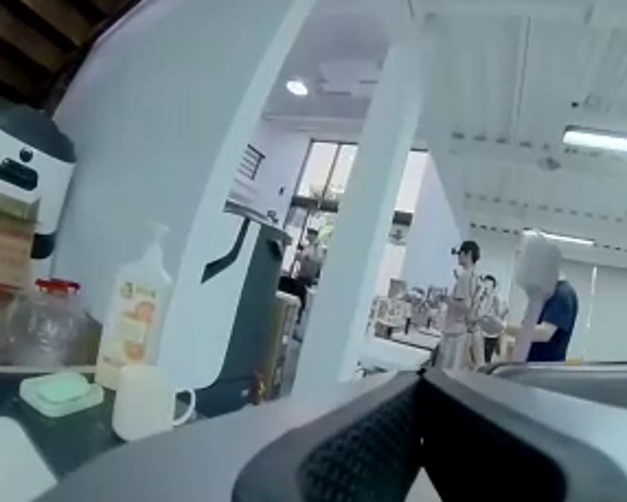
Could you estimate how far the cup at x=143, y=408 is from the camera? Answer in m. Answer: The depth is 0.457 m.
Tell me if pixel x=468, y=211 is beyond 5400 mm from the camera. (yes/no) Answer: No.
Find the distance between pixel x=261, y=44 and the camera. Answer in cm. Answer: The depth is 106.6 cm.
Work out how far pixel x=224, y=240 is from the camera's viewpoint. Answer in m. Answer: That's 1.452 m.
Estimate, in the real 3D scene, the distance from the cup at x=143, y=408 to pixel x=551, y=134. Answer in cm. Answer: It's about 326.2 cm.
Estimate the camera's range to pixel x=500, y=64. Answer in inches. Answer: 72.2 in or so.
